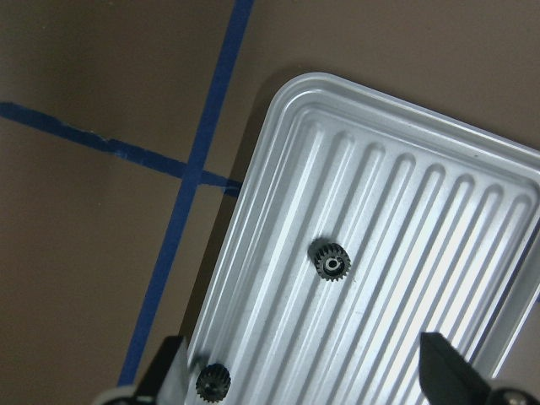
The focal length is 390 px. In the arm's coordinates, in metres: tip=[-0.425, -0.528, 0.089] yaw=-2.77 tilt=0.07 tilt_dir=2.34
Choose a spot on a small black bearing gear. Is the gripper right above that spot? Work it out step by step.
Small black bearing gear: pixel (213, 384)
Where the gripper would land: (287, 273)
Gap right in the image ≈ -0.049 m
Gap up in the image ≈ -0.071 m
Image right, in the arm's axes = (cos(yaw), sin(yaw)) = (cos(-2.77), sin(-2.77)) = (-0.932, -0.363)
Image up, in the arm's axes = (-sin(yaw), cos(yaw)) = (0.363, -0.932)
Move = gap right · image right + gap up · image up = -0.049 · (-0.932, -0.363) + (-0.071) · (0.363, -0.932) = (0.020, 0.084) m
Goal = tip + move = (-0.425, -0.528) + (0.020, 0.084) = (-0.405, -0.444) m
Distance to move = √(0.020² + 0.084²) = 0.086 m
Lined up (within 0.02 m)? 0.086 ≥ 0.02, so no
